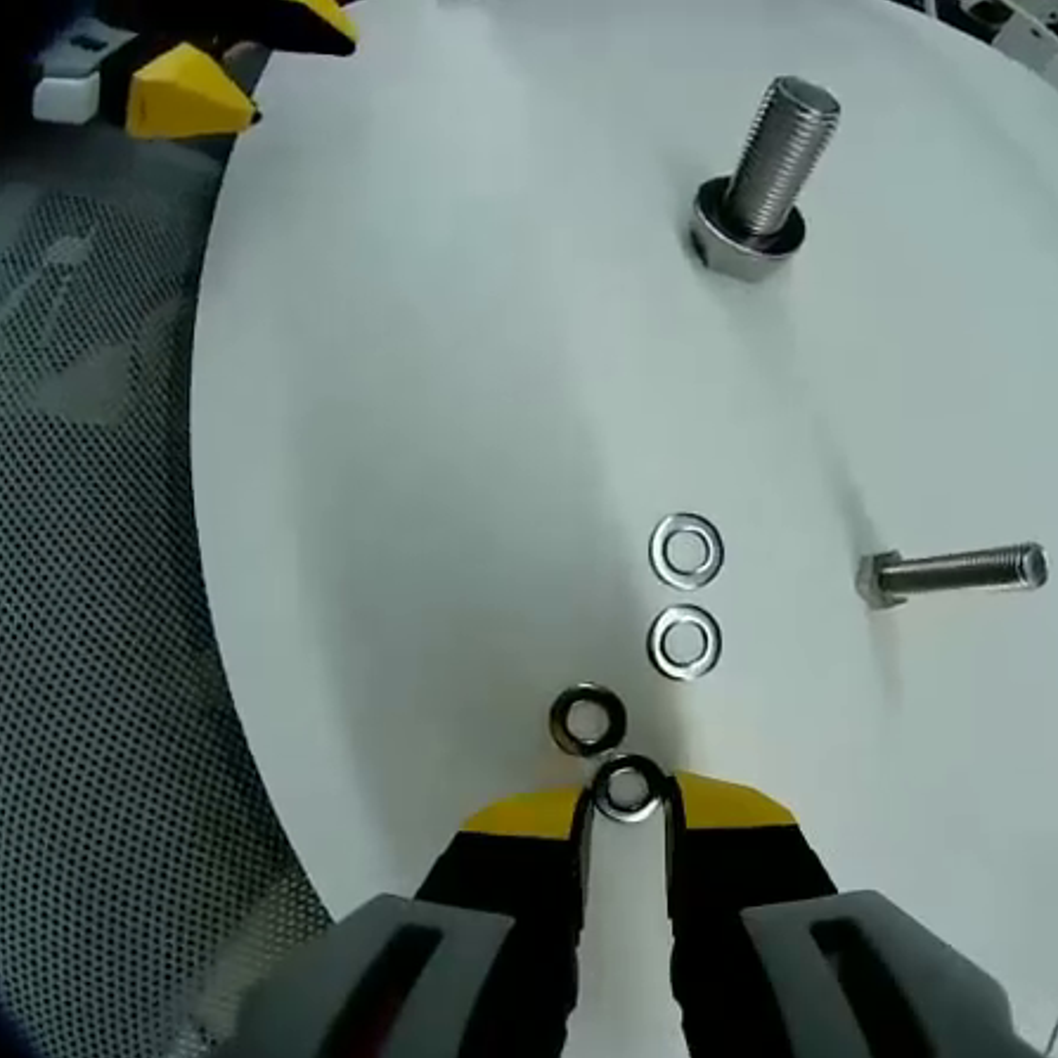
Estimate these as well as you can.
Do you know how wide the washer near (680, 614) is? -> 19 millimetres
